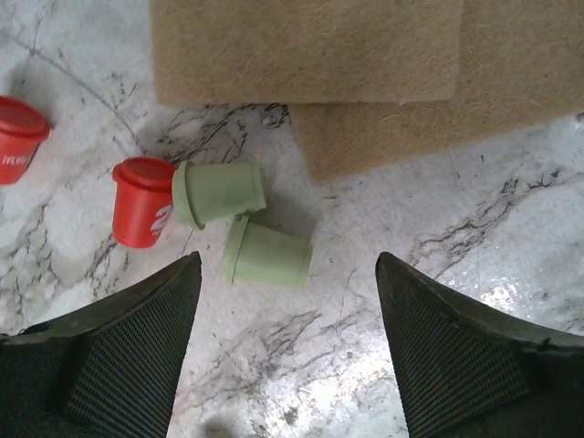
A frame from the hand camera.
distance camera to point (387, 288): 134mm
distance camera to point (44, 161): 220mm
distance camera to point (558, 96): 161mm
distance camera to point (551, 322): 182mm
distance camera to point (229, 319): 212mm
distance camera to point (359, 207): 191mm
